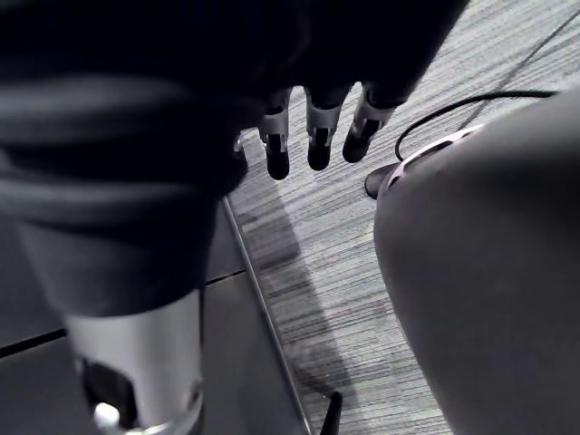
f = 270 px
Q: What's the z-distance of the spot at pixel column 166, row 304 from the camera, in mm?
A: 63 mm
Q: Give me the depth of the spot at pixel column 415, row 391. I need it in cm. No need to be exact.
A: 58 cm
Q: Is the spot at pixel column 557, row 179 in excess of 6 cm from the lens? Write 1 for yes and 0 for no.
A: 1
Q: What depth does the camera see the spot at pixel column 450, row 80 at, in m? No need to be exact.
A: 0.55 m
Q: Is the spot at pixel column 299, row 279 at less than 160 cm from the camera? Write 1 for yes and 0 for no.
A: 1
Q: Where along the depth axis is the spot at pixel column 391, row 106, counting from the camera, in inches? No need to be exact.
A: 4 in
